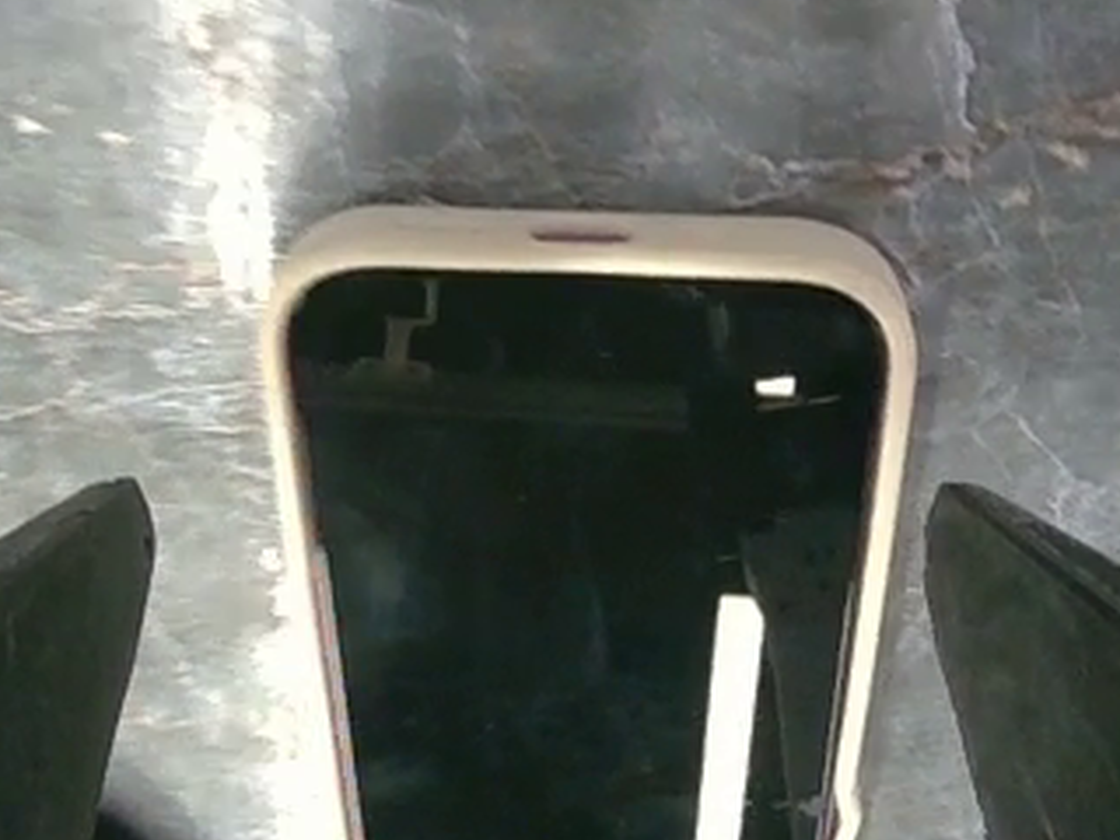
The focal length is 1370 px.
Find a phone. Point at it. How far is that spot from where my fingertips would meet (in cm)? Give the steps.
Where the fingertips would meet: at (532, 495), depth ≈ 14.9 cm
Phone: at (593, 449), depth ≈ 16.8 cm
Forward = object depth − fingertip depth = 16.8 − 14.9 = 1.9 cm
Right of the fingertips ≈ 0.7 cm
Down from the fingertips ≈ -0.3 cm
Total distance = √(forward² + right² + down²) = √(1.9² + 0.7² + (-0.3)²) = 2.0 cm
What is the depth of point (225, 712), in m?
0.211
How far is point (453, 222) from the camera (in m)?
0.158
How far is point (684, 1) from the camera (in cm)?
14.6
